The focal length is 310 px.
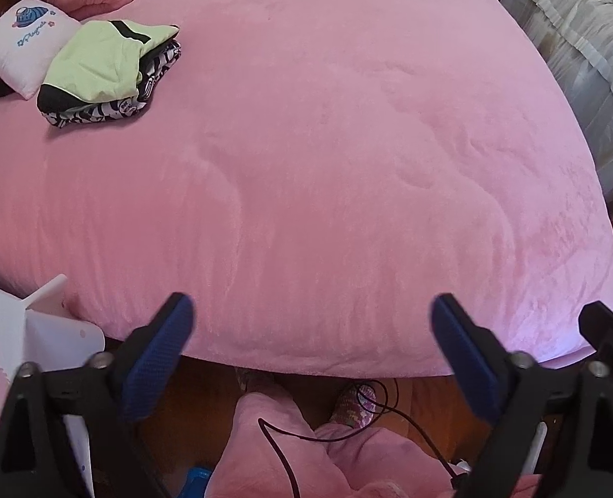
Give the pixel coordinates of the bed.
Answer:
(324, 122)

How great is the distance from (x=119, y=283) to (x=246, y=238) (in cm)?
23.5

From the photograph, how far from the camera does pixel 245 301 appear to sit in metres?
0.445

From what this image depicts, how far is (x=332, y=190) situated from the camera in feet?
1.673

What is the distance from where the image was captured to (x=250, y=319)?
437 millimetres

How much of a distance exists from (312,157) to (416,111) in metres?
0.273

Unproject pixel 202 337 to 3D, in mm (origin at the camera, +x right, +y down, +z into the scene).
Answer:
(-157, 135, 433)

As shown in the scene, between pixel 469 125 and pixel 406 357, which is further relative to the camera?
pixel 469 125

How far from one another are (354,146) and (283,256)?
0.251 metres

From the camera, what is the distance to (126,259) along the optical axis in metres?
0.462

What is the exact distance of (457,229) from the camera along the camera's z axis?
480 millimetres

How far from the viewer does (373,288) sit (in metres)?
0.450

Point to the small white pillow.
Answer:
(23, 42)

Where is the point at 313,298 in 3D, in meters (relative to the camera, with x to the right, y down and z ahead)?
(0.010, 0.073, 0.446)

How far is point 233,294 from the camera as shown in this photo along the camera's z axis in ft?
1.473

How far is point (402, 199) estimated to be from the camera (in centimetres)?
50.3

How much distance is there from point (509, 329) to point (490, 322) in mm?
42
